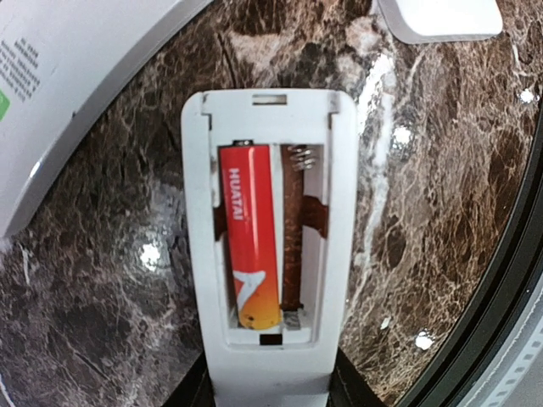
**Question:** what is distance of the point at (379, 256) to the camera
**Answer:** Roughly 3.7 inches

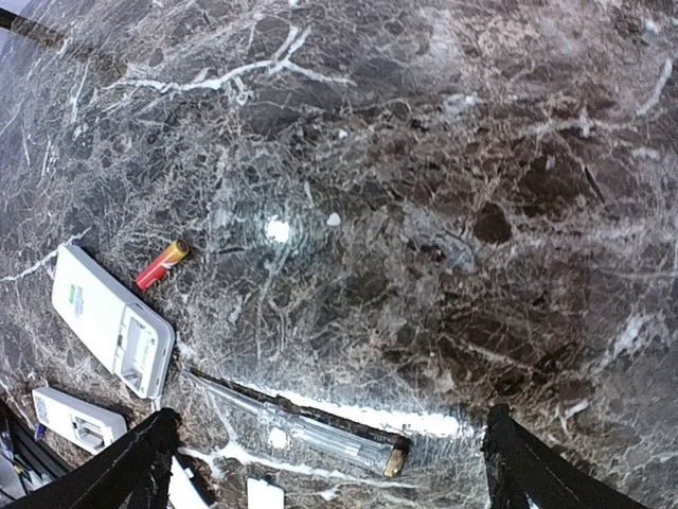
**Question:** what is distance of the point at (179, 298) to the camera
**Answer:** Roughly 7.8 inches

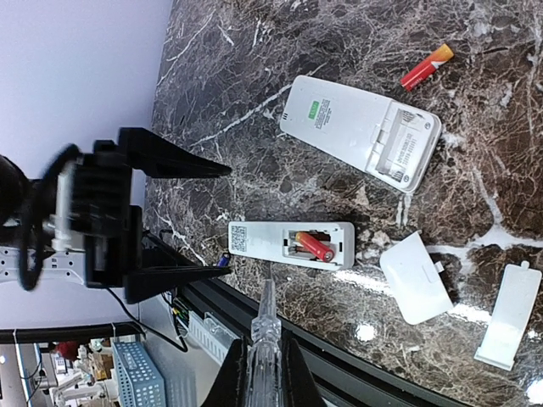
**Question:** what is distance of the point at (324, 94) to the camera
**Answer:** Roughly 8.5 inches

